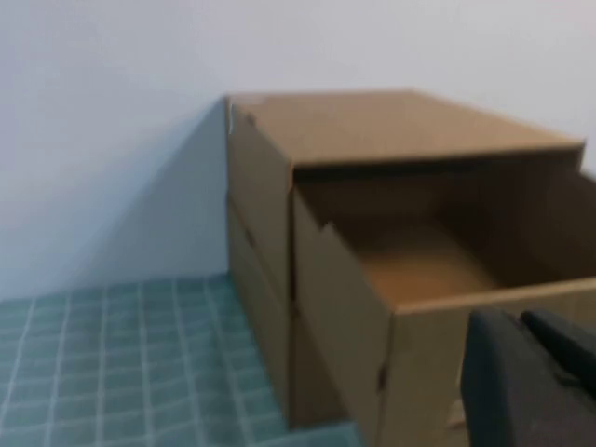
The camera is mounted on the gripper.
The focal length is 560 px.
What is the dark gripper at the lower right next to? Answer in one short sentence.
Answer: The dark gripper is next to the front of the open drawer.
Please report the distance between the lens and the white wall at pixel <111, 140>.
Answer: 60.5 cm.
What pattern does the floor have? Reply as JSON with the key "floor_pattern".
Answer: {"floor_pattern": "grid of square tiles"}
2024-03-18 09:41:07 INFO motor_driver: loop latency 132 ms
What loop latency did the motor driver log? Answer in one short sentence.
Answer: The motor driver logged a loop latency of 132 ms.
Estimate the camera's range to the point at <475, 14>.
Answer: 65.2 cm.
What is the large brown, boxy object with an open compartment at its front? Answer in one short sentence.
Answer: It is a cabinet with an open drawer.
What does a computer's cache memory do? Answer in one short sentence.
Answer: It keeps recently or often used data close to the processor so it can be reached faster.
If you measured from the camera, how much farther would the point at <201, 93> be than the point at <579, 241>?
Answer: 15.0 cm.
is the point at <39, 265> nearer to camera compared to the point at <136, 362>
Answer: No.
